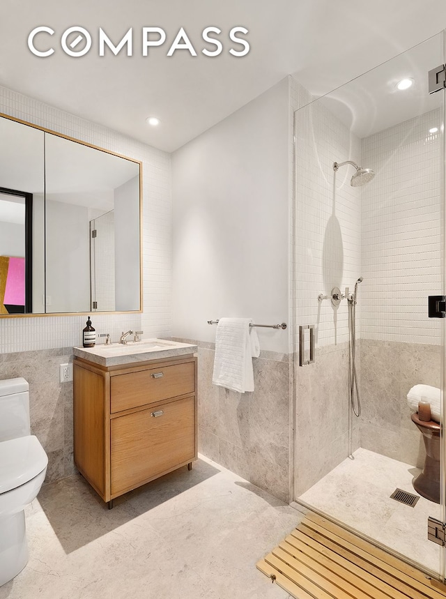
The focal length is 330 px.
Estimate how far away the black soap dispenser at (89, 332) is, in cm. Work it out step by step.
Endpoints: (89, 316), (89, 347)
True size ≈ 21.2 cm
Apparent size = 347 - 316 = 31 px
Depth = focal length * true size / apparent size = 330 * 21.2 / 31 = 225.7 cm
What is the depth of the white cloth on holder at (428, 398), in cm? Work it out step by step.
Endpoints: (434, 386), (434, 421)
True size ≈ 15.1 cm
Apparent size = 421 - 386 = 35 px
Depth = focal length * true size / apparent size = 330 * 15.1 / 35 = 142.4 cm
